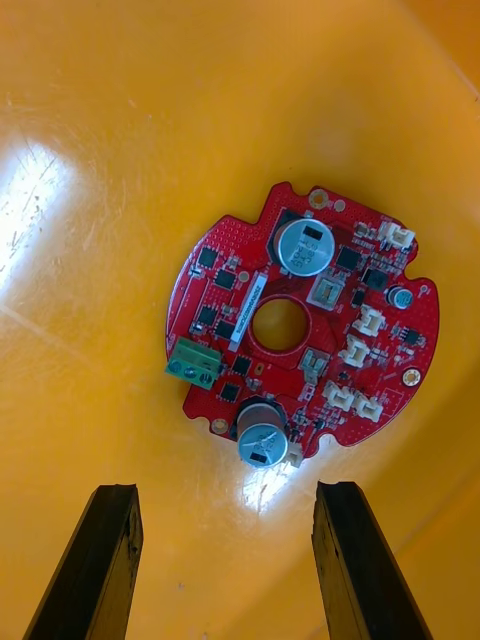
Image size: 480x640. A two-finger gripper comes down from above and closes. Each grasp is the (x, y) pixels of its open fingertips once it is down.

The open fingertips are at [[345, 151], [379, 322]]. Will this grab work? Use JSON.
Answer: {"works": false, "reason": "misses"}

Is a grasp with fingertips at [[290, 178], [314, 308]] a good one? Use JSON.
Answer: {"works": true}

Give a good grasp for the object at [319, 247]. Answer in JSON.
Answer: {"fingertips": [[283, 305], [321, 184]]}

